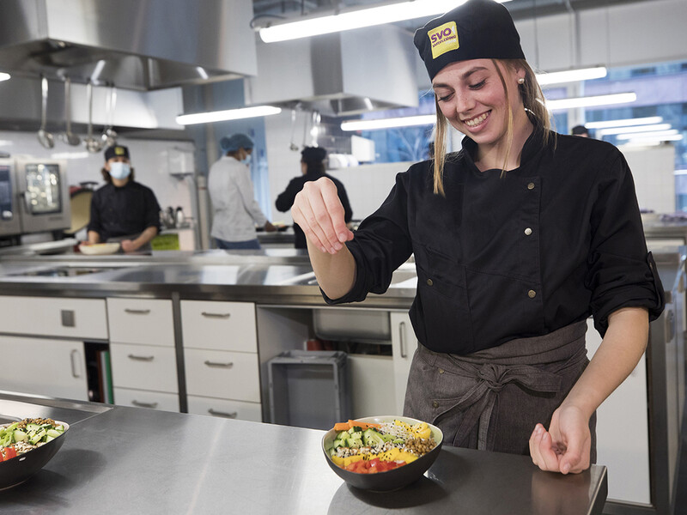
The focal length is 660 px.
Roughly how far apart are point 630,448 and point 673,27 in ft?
21.4

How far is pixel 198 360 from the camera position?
3037mm

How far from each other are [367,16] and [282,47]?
107 inches

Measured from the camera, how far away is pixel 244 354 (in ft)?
9.64

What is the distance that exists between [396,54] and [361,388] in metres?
4.36

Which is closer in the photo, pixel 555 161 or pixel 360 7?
pixel 555 161

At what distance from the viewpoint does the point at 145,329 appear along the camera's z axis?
10.3 feet

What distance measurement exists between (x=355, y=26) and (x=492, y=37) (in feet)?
6.41

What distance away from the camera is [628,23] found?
7.59 meters

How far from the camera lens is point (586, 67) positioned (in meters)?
5.22

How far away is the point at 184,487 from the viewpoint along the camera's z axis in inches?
41.2

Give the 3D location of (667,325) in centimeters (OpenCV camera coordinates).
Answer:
(120, 25, 243)

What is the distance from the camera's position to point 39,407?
1.49 m

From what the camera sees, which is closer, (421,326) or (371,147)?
(421,326)

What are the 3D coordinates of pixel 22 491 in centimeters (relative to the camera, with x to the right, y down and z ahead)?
(-52, 38, 107)

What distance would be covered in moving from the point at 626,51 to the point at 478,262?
7.46 meters

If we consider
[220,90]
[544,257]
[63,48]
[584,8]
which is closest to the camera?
[544,257]

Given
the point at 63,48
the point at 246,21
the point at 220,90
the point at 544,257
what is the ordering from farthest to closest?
the point at 220,90 > the point at 246,21 > the point at 63,48 > the point at 544,257

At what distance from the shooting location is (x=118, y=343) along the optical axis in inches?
127

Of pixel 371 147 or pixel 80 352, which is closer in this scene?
pixel 80 352

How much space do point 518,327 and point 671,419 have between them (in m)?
1.74

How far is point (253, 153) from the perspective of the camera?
937 cm

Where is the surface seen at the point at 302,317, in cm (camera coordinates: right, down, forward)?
(-20, 29, 321)
